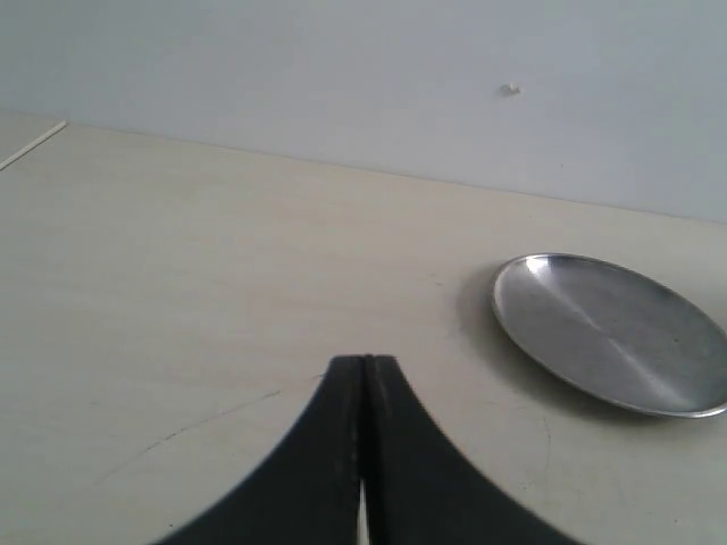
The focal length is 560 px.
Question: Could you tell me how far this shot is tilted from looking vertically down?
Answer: 56°

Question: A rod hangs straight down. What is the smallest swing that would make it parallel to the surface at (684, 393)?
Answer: 79°

